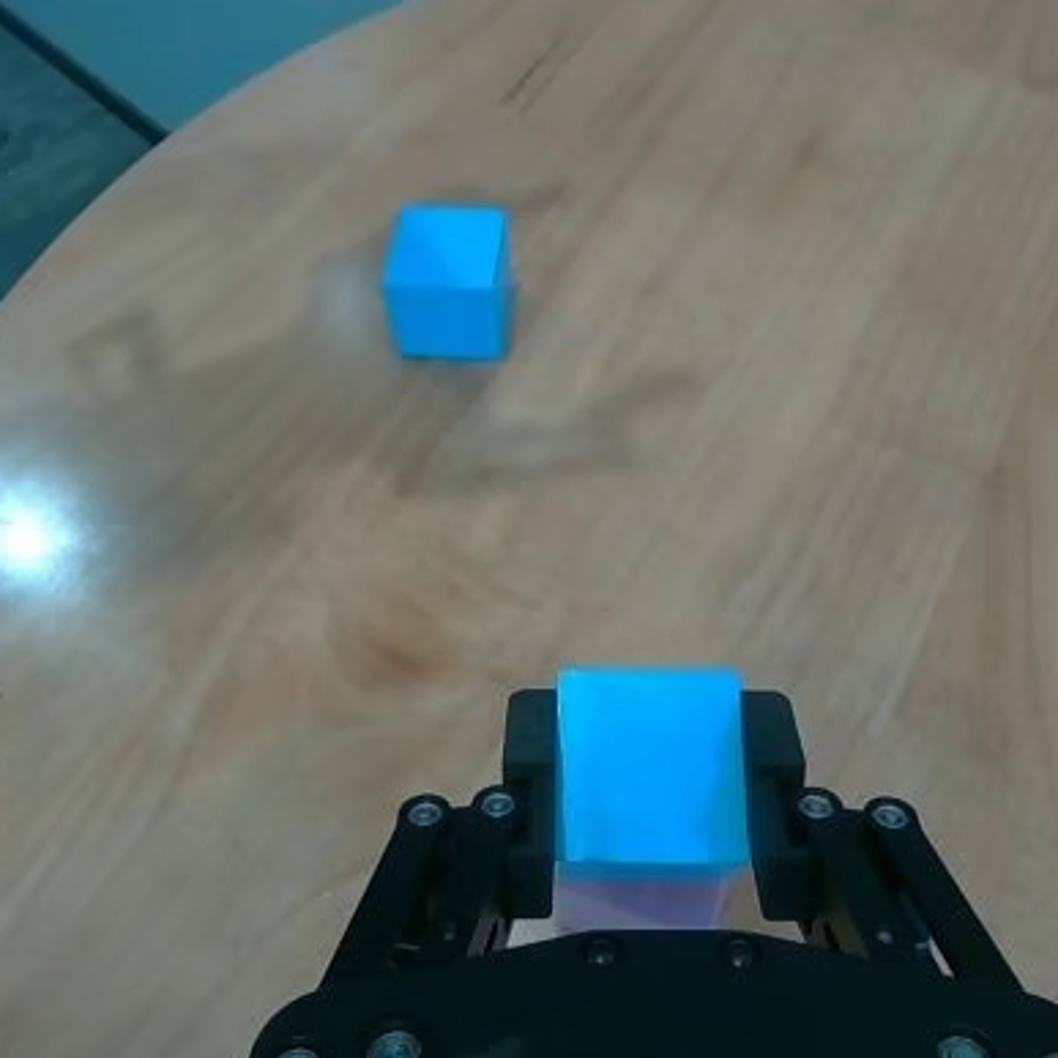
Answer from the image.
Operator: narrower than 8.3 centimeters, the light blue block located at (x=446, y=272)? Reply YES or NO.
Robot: YES
